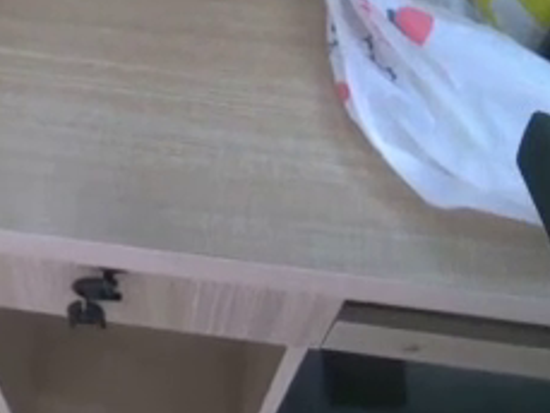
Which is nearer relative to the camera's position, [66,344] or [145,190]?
[145,190]

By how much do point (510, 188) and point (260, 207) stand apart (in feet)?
0.42

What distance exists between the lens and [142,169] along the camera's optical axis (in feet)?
1.49

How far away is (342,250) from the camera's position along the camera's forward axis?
44.9 centimetres

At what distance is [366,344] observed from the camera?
56.4 centimetres

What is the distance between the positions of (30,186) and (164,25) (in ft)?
0.49

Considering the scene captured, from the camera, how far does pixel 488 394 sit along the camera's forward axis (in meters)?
1.18

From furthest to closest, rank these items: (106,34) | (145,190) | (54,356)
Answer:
(54,356) > (106,34) > (145,190)

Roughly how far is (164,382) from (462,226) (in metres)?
0.60

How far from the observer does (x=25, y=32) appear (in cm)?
49.4

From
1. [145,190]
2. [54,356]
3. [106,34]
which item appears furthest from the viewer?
[54,356]

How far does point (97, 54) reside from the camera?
494mm

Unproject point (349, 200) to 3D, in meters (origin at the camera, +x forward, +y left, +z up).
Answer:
(0.467, -0.040, 0.003)

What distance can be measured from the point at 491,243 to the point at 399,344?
0.402ft

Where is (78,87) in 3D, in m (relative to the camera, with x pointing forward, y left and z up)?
(0.477, 0.120, 0.073)

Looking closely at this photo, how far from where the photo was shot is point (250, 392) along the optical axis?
0.85 metres

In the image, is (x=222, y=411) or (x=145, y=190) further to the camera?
(x=222, y=411)

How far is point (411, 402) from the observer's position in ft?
3.80

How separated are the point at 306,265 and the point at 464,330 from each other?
154 mm

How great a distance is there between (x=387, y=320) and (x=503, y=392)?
0.72 m

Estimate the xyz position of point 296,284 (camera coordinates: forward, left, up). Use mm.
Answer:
(451, -10, -43)

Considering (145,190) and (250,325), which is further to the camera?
(250,325)

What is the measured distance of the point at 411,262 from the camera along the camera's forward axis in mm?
453
